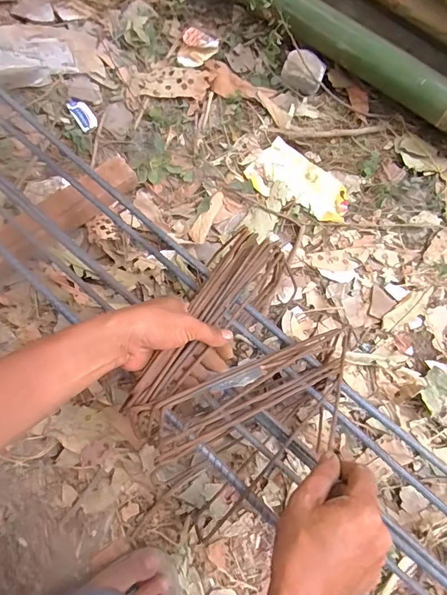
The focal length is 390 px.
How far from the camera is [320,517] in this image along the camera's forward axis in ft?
1.04

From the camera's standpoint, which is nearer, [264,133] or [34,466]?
[34,466]

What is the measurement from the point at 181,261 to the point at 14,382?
0.35 m

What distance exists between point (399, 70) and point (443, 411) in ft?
1.80

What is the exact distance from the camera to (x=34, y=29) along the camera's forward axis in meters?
0.76

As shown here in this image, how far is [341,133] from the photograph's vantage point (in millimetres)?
705

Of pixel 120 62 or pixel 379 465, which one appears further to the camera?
pixel 120 62

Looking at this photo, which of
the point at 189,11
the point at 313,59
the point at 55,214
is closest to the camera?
the point at 55,214

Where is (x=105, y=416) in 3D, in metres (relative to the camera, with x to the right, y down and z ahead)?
(-0.164, 0.165, 0.535)

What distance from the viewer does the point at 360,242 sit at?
662 mm

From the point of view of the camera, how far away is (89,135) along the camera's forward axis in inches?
27.09

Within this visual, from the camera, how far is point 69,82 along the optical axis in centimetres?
72.6

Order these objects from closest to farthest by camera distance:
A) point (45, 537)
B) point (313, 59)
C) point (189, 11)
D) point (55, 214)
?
point (45, 537) < point (55, 214) < point (313, 59) < point (189, 11)

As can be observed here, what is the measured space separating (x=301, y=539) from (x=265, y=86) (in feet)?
2.33

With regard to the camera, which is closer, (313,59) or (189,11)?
(313,59)

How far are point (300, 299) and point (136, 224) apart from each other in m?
0.29

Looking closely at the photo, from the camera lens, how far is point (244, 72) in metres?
0.74

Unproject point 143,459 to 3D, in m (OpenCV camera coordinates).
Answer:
(-0.109, 0.222, 0.528)

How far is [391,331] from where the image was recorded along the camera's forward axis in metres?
0.61

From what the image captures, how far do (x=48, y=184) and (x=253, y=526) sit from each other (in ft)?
2.03

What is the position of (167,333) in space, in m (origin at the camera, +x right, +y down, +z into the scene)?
(-0.056, 0.036, 0.382)

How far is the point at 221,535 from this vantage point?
0.51 meters

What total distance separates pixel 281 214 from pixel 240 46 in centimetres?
34.9
